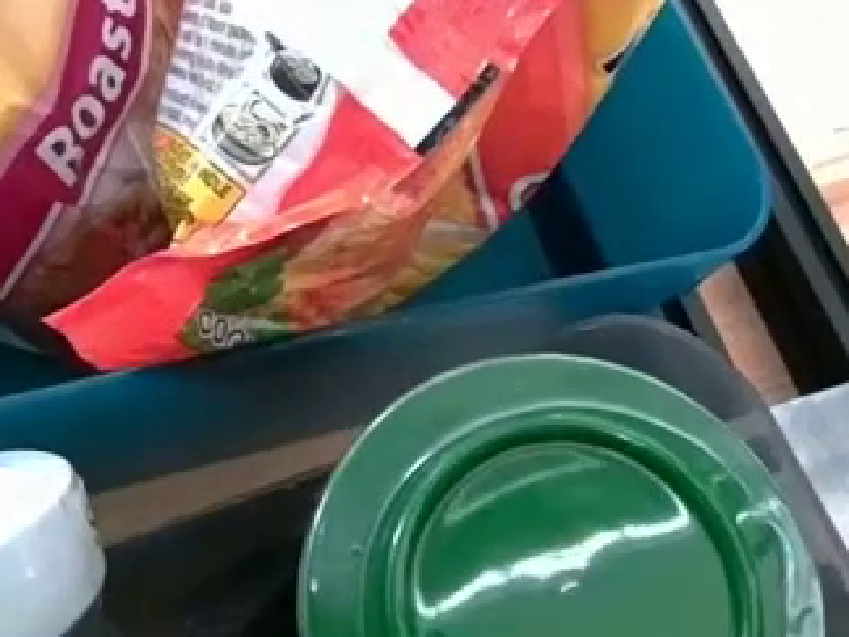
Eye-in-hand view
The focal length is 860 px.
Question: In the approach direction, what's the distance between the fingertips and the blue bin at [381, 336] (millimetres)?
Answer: 32 millimetres

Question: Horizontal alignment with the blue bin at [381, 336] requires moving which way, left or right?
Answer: Left

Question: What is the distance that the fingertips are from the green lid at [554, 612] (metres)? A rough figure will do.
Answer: 0.04 metres

